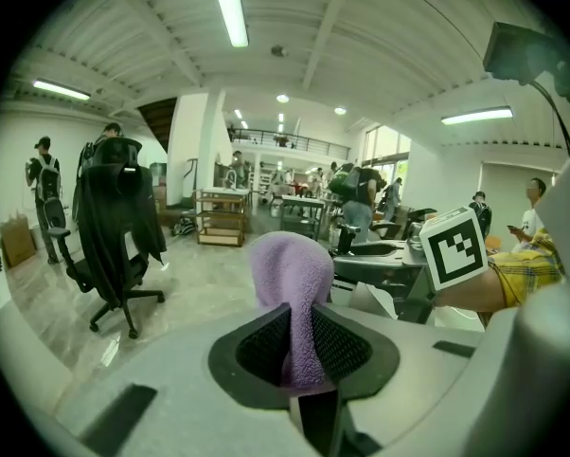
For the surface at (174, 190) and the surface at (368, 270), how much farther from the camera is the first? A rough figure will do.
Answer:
2.5 metres
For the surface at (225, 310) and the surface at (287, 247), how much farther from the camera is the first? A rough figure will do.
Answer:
0.9 metres
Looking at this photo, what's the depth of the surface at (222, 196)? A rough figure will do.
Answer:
2.2 metres
